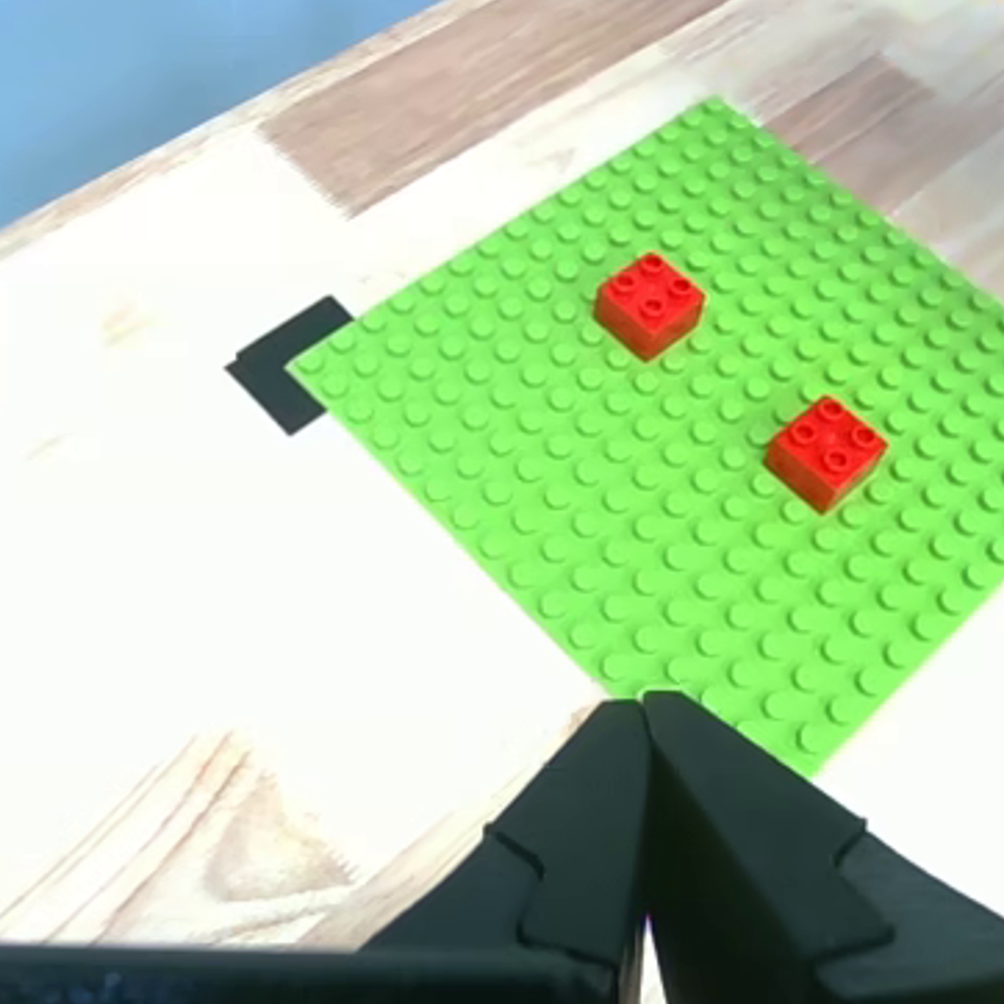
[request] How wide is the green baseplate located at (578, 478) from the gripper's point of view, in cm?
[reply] 25.5
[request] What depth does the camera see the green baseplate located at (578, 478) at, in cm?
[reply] 41.7
